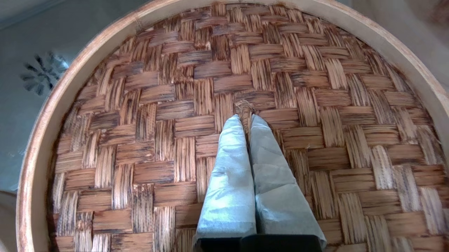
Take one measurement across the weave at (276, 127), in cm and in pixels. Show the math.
Real size ≈ 25.7 cm
Edge pixels: (61, 127), (433, 128)
Size in pixels = √((433 - 61)² + (128 - 127)²) = 372 px
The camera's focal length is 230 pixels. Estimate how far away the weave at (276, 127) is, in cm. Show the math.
Distance from the camera = focal length · real size / size in pixels = 230 · 25.7 / 372 = 15.9 cm
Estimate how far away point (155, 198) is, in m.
0.143
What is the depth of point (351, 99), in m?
0.158
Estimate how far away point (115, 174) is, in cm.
14.9
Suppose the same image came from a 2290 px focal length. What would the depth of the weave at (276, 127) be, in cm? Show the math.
Distance from the camera = focal length · real size / size in pixels = 2290 · 25.7 / 372 = 158.2 cm
